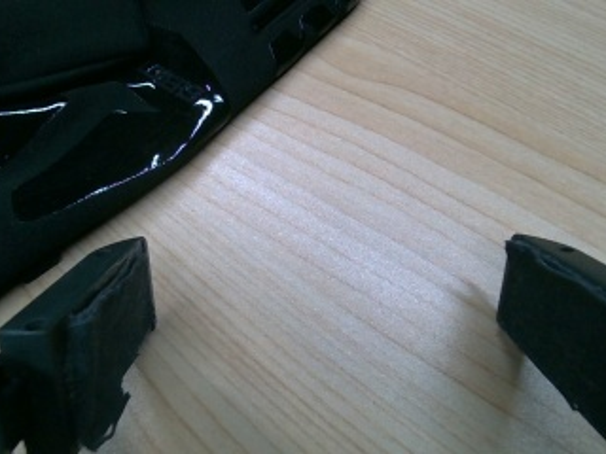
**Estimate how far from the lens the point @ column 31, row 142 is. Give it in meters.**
0.123 m, roughly.

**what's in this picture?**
a close-up of a light wood-grain surface with a black object with glossy panels at the top left and two dark gripper fingers at the lower edges.

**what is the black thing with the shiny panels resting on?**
it's on the light wood-grain surface.

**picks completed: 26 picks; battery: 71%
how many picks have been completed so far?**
26 picks

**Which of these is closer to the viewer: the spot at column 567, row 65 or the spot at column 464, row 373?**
The spot at column 464, row 373 is nearer the lens.

